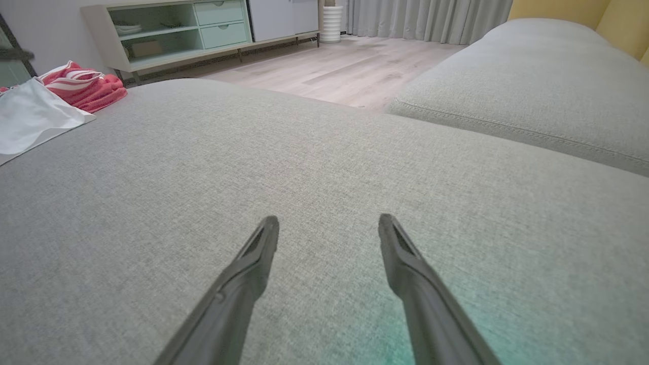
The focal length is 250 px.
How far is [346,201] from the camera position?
0.162 meters

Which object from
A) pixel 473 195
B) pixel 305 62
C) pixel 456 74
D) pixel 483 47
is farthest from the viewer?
pixel 305 62

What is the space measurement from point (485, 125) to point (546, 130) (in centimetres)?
8.0

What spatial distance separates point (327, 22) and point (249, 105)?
10.285 ft

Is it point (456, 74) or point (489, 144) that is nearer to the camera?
point (489, 144)

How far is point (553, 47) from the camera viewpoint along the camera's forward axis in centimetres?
71.5

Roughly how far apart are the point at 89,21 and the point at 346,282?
7.530ft

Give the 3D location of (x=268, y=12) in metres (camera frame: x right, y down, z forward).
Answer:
(-0.479, -1.613, 2.084)

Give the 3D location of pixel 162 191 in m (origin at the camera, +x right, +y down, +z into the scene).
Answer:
(-0.118, -0.008, 0.179)

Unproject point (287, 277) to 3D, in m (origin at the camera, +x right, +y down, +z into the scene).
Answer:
(-0.018, 0.037, 0.122)

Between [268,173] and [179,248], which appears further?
[268,173]

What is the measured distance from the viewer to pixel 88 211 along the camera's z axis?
169 mm

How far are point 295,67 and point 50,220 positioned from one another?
7.238ft

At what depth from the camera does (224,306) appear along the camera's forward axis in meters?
0.069

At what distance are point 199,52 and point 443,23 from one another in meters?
2.686

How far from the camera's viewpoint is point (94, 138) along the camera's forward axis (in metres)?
0.259

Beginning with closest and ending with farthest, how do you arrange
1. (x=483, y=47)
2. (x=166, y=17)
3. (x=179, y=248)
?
1. (x=179, y=248)
2. (x=483, y=47)
3. (x=166, y=17)

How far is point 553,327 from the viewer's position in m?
0.100

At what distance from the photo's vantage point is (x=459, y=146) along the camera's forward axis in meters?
0.226

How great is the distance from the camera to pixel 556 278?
0.384ft

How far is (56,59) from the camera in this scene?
1442 mm

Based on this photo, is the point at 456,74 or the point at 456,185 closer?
the point at 456,185
